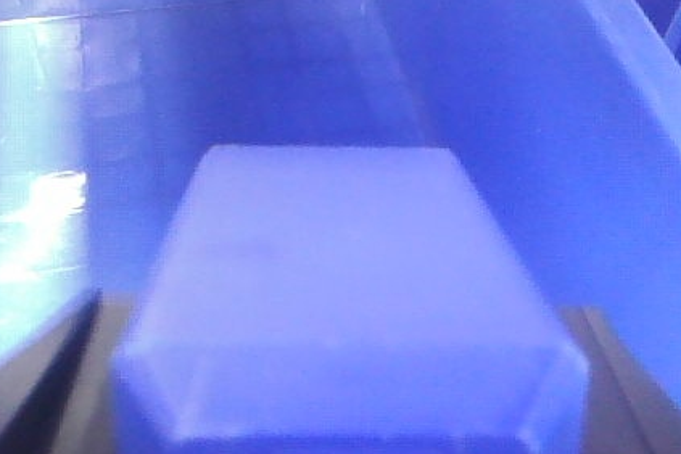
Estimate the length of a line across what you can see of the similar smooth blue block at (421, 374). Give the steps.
True size: about 4.3 cm
Edges: (115, 374), (588, 374)
Apparent size = 588 - 115 = 473 px
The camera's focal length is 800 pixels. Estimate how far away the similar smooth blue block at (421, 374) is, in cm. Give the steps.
Depth = focal length * true size / apparent size = 800 * 4.3 / 473 = 7.3 cm
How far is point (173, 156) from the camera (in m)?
0.435
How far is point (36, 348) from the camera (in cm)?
9.5
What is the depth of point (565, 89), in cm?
29.8
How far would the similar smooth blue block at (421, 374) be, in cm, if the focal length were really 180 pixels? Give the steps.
Depth = focal length * true size / apparent size = 180 * 4.3 / 473 = 1.6 cm
